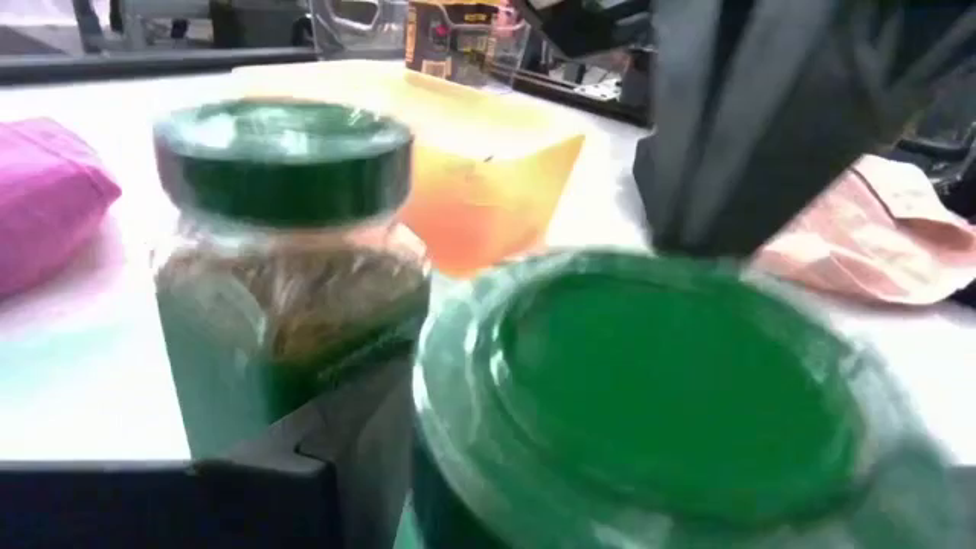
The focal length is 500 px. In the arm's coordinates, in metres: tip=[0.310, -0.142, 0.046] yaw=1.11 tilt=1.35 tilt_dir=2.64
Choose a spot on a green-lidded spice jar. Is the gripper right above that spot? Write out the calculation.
Green-lidded spice jar: pixel (293, 276)
Going straight down, the gripper lands at: (536, 365)
Error right in the image ≈ -0.047 m
Error up in the image ≈ -0.016 m (measured parallel to the ground, though from here the point appears above the landing spot)
Image right, in the arm's axes = (cos(yaw), sin(yaw)) = (cos(1.11), sin(1.11)) = (0.445, 0.896)
Image up, in the arm's axes = (-sin(yaw), cos(yaw)) = (-0.896, 0.445)
Move = error right × image right + error up × image up = -0.047 × (0.445, 0.896) + (-0.016) × (-0.896, 0.445) = (-0.007, -0.049) m
New position = tip + move = (0.310, -0.142) + (-0.007, -0.049) = (0.303, -0.191) m
Length of the move = √((-0.007)² + (-0.049)²) = 0.049 m
Lined up (within 0.02 m)? 0.049 ≥ 0.02, so no
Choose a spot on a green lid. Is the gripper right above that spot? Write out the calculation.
Green lid: pixel (276, 162)
Going straight down, the gripper lands at: (536, 365)
Error right in the image ≈ -0.049 m
Error up in the image ≈ -0.013 m (measured parallel to the ground, though from here the point appears above the landing spot)
Image right, in the arm's axes = (cos(yaw), sin(yaw)) = (cos(1.11), sin(1.11)) = (0.445, 0.896)
Image up, in the arm's axes = (-sin(yaw), cos(yaw)) = (-0.896, 0.445)
Move = error right × image right + error up × image up = -0.049 × (0.445, 0.896) + (-0.013) × (-0.896, 0.445) = (-0.010, -0.050) m
New position = tip + move = (0.310, -0.142) + (-0.010, -0.050) = (0.300, -0.192) m
Length of the move = √((-0.010)² + (-0.050)²) = 0.051 m
Lined up (within 0.02 m)? 0.051 ≥ 0.02, so no
